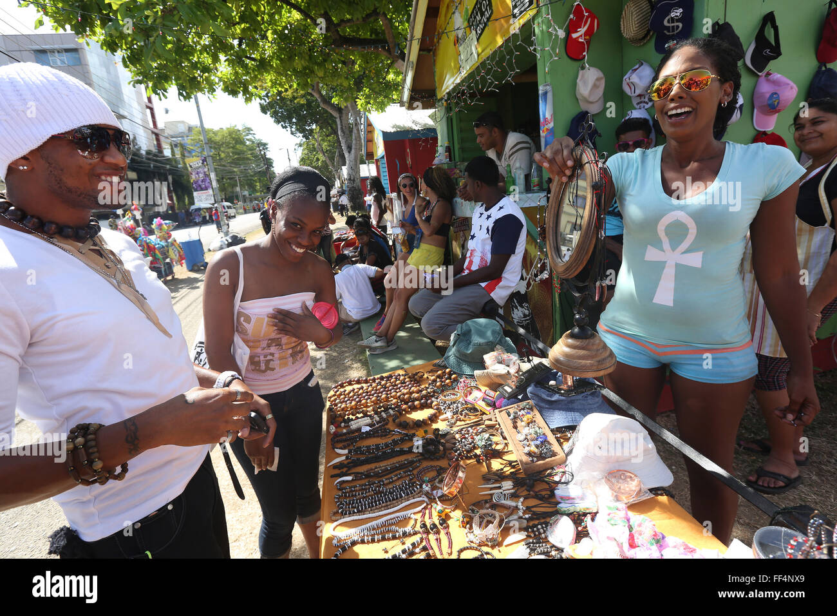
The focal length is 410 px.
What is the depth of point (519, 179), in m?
4.875
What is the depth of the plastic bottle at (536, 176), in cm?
475.4
